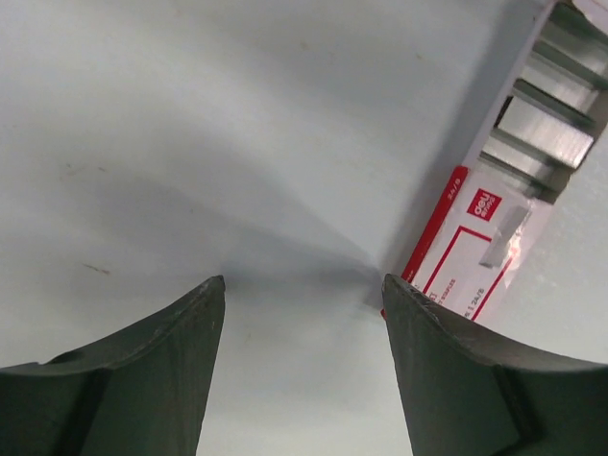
The camera sees the surface at column 53, row 219 at a depth of 134 millimetres.
Going straight from the surface at column 260, row 60 to the surface at column 449, row 256 covers 98 millimetres.
The range from the camera to the surface at column 260, row 60 is 124 millimetres.
Between the surface at column 122, row 433 and the surface at column 449, row 256, the one more in the foreground is the surface at column 122, row 433.
